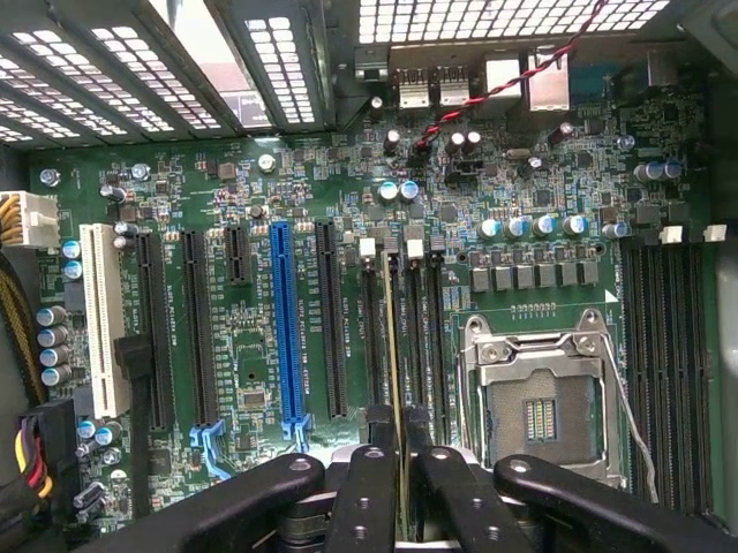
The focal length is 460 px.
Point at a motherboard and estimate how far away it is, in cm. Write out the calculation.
Location: (308, 279)
Opposite edges: (66, 339), (710, 286)
Apparent size = sqrt((710 - 66)**2 + (339 - 286)**2) = 646 px
Real size ~ 30.9 cm
Depth = focal length * real size / apparent size = 460 * 30.9 / 646 = 22.0 cm
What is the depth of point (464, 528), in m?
0.076
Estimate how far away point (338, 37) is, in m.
0.168
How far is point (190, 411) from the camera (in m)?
0.213
